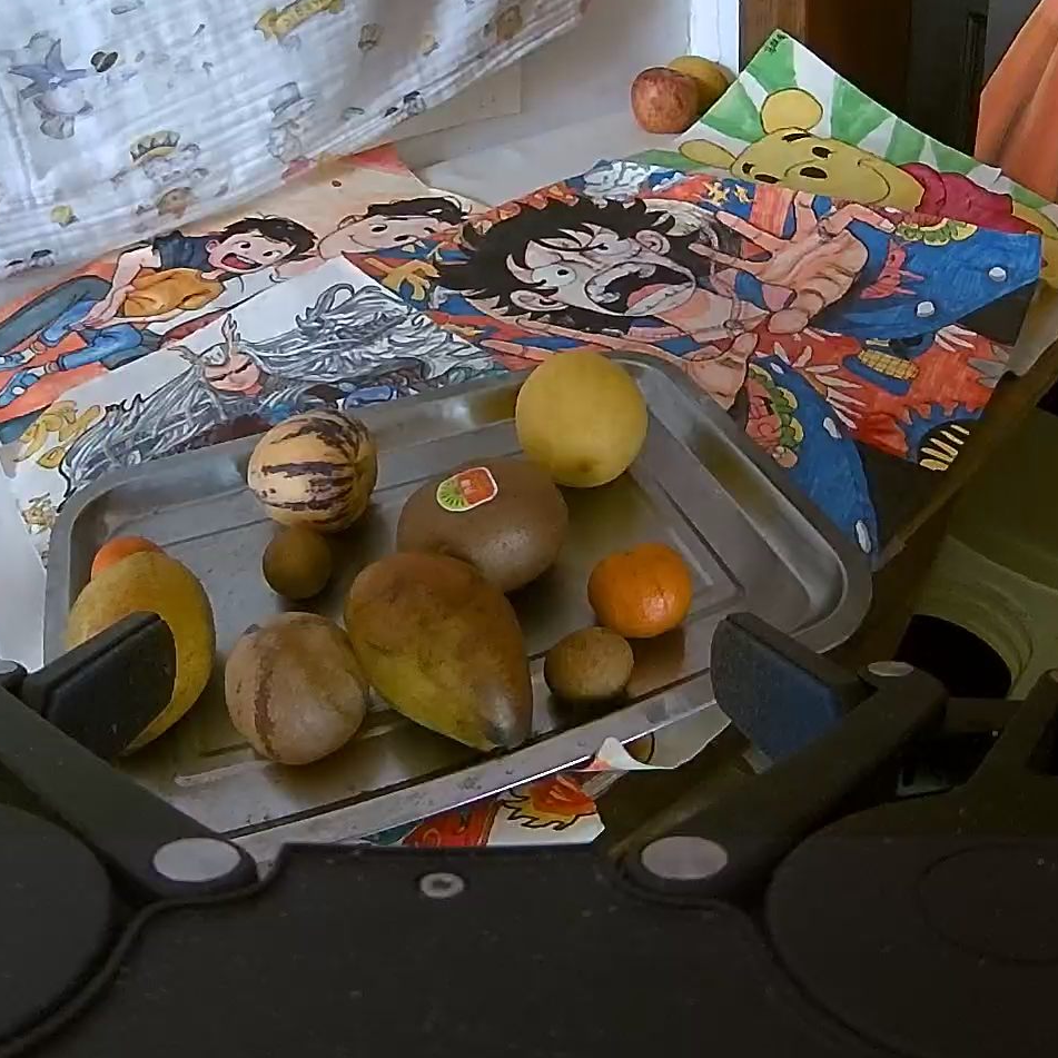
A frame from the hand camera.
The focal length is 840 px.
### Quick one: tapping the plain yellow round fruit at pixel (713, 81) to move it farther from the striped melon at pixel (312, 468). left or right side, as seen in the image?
left

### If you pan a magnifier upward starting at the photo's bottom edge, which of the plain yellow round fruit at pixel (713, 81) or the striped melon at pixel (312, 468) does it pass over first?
the striped melon

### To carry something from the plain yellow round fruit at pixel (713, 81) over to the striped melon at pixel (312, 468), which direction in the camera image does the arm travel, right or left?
left

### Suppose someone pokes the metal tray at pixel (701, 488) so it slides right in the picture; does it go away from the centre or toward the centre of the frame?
away from the centre

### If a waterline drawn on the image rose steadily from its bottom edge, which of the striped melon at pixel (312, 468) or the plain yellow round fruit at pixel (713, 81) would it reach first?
the striped melon

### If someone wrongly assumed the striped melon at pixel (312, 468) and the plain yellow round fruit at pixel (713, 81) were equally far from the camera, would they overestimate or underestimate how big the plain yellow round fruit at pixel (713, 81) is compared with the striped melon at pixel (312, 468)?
underestimate

